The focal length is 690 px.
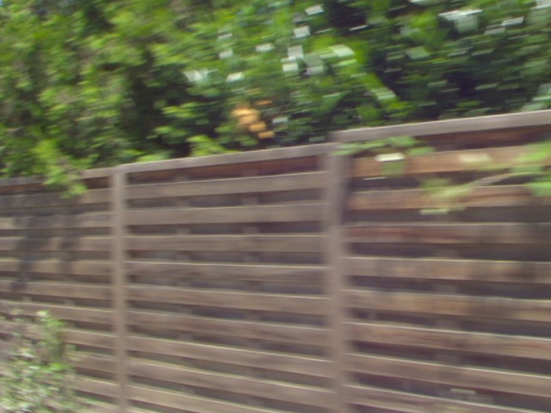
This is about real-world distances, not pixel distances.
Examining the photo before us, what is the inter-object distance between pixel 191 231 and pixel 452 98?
1.75 meters

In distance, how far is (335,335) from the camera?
11.5 feet

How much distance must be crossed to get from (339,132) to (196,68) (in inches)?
41.5

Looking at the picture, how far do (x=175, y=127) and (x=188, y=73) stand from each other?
40 centimetres

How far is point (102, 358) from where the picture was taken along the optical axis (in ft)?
15.9

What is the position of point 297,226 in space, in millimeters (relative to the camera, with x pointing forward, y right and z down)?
(3729, 125, 104)

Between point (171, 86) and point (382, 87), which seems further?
point (171, 86)

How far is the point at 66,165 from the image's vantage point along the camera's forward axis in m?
4.96

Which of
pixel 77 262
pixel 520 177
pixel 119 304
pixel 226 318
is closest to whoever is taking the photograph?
pixel 520 177

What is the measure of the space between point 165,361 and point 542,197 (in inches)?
102

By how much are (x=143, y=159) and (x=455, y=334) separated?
2.61 m

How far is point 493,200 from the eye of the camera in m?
2.98

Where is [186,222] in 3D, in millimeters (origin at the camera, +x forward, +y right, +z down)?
(4302, -531, 101)

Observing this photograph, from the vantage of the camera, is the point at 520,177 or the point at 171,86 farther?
the point at 171,86

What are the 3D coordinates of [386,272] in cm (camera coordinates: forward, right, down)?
(333, 54, 31)

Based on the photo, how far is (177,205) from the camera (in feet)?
14.4

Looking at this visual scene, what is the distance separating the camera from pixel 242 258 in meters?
3.97

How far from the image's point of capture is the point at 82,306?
5033 mm

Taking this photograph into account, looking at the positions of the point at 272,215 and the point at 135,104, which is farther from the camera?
the point at 135,104

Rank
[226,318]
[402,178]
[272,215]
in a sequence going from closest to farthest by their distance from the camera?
[402,178]
[272,215]
[226,318]

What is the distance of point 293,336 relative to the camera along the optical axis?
3.74 meters

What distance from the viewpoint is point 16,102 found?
515cm

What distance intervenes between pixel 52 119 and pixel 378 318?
288 cm
